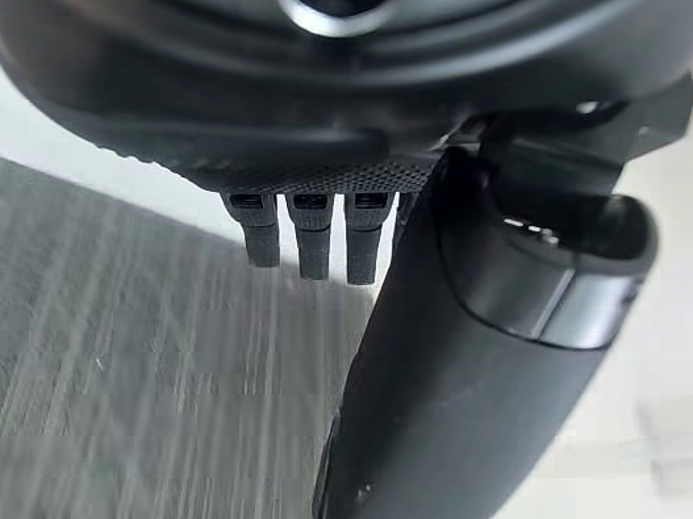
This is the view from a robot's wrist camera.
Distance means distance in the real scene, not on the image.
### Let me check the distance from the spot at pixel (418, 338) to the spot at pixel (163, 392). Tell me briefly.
Best guess: 0.551 m.

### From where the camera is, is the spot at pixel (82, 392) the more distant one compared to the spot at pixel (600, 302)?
yes

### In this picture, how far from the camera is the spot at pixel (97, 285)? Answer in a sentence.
It's about 0.517 m away.

